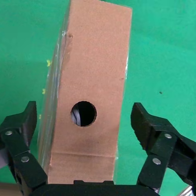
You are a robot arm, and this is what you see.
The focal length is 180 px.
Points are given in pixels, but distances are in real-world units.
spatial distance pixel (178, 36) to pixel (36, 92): 0.367 m
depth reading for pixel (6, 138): 0.096 m
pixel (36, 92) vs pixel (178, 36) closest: pixel (36, 92)
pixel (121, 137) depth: 0.420 m
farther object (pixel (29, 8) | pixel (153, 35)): pixel (153, 35)
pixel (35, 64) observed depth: 0.376 m
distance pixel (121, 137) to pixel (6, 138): 0.347 m
